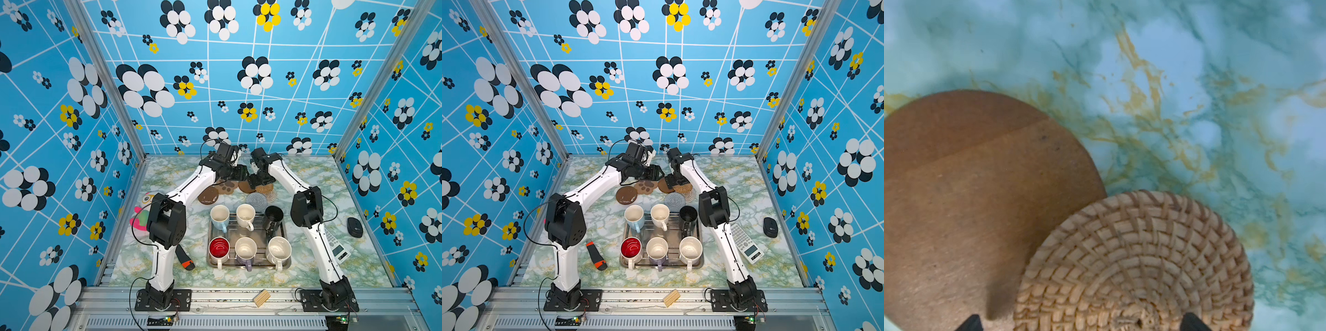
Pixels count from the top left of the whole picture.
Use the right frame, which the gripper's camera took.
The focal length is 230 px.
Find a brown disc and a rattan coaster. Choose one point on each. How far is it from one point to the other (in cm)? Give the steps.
Brown disc: pixel (961, 223), depth: about 9.7 cm
Rattan coaster: pixel (1132, 280), depth: about 9.6 cm
Offset in the image plane: about 7.6 cm
Depth offset = 9.7 - 9.6 = 0.1 cm
Total distance = sqrt(offset in the image plane^2 + depth offset^2) = sqrt(7.6^2 + 0.1^2) = 7.6 cm
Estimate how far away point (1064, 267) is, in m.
0.093
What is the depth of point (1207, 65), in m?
0.100
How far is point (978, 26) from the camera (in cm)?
9.2
